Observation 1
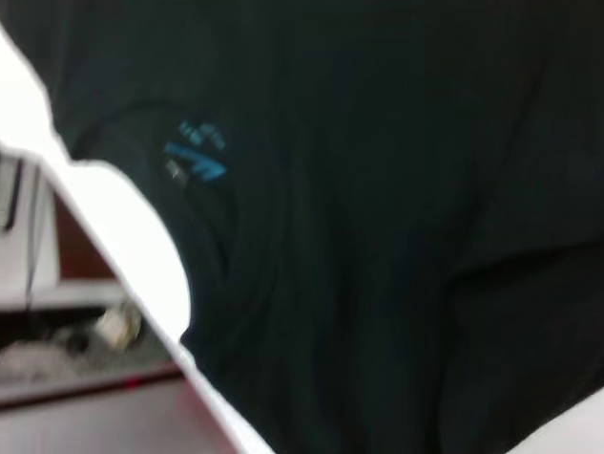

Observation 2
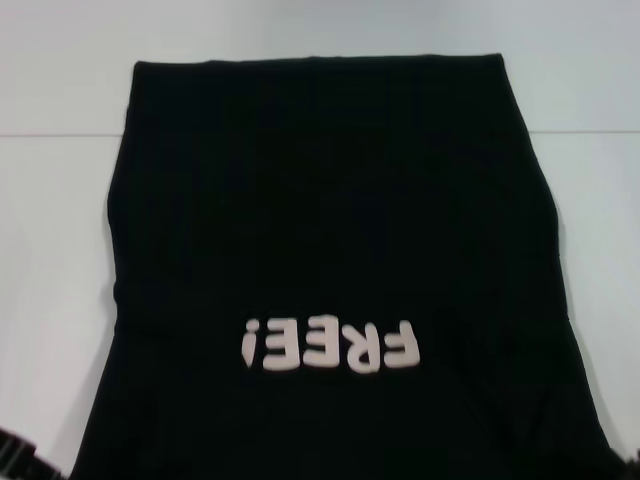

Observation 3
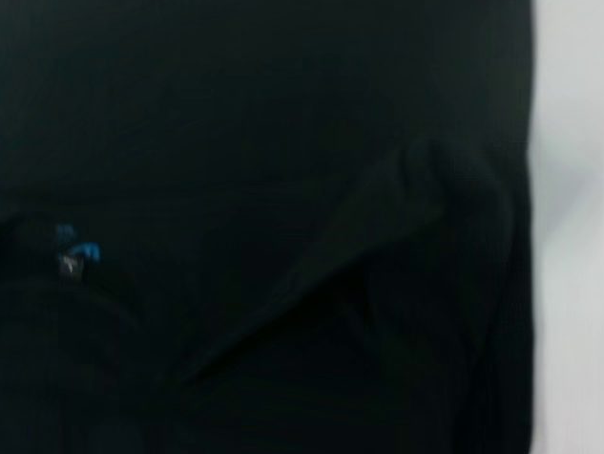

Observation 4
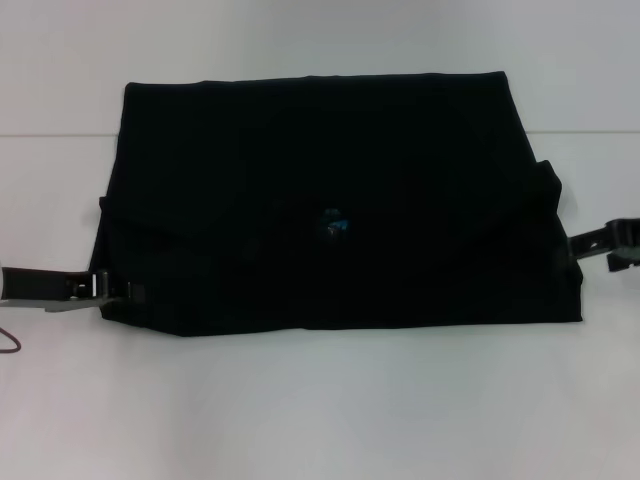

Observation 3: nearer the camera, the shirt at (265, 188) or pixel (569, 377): pixel (569, 377)
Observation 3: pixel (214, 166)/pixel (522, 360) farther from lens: pixel (214, 166)
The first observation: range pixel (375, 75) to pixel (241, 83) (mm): 76
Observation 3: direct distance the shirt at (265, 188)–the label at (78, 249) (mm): 131
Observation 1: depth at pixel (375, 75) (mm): 270
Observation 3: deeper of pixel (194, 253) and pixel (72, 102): pixel (72, 102)
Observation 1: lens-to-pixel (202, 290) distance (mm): 283
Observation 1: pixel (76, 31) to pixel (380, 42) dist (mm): 221
